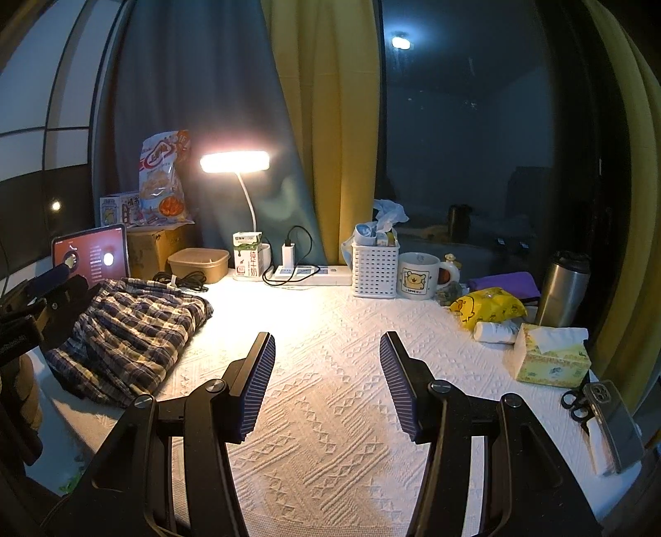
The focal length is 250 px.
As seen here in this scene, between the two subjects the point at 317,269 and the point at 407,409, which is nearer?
the point at 407,409

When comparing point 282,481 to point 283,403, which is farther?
point 283,403

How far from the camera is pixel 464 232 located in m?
0.80

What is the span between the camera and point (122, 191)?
64.6 cm

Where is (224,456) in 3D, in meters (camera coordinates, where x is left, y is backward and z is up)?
(0.027, -0.050, -0.049)

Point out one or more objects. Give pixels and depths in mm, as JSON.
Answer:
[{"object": "pants", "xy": [132, 331], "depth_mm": 311}]

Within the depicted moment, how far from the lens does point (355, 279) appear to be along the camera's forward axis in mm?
545

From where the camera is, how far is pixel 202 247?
28.86 inches

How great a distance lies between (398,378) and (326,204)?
0.54 m

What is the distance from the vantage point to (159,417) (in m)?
0.06

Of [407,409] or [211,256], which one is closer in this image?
[407,409]

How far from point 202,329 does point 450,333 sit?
0.45 meters

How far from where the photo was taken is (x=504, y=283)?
510mm

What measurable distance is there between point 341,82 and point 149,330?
588 mm

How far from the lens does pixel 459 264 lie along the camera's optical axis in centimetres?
53.5

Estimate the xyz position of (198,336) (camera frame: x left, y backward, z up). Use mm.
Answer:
(220, -395, -114)

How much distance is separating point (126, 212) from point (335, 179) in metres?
0.62

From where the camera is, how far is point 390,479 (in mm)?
180
